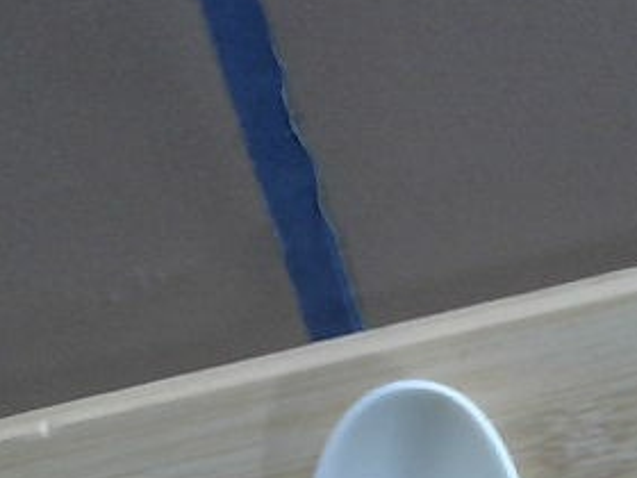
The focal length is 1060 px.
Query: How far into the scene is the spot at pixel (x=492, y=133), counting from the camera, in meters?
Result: I'd estimate 0.169 meters.
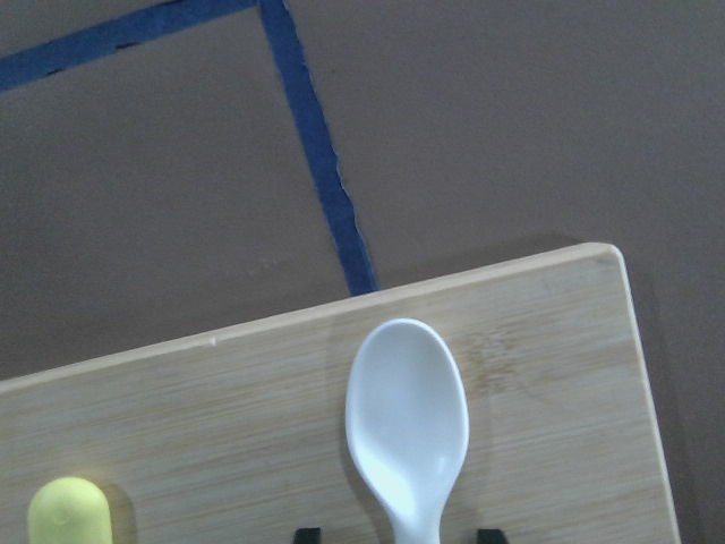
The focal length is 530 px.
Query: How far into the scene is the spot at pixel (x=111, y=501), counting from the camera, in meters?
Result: I'd estimate 0.152 meters.
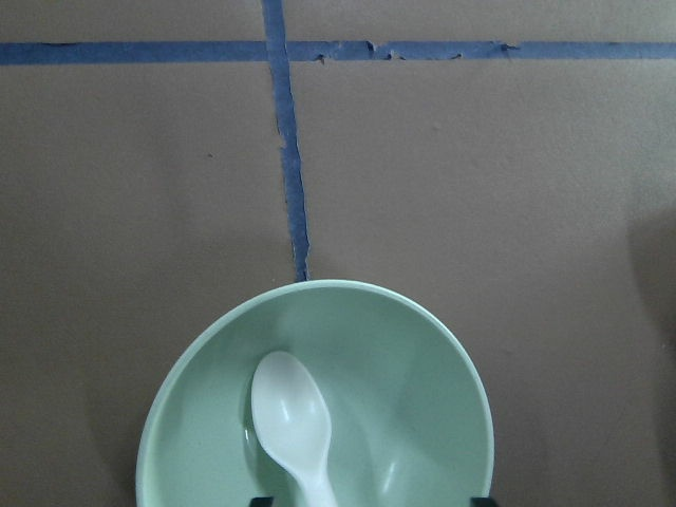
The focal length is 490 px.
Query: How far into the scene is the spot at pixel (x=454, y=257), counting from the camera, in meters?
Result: I'd estimate 0.257 meters.
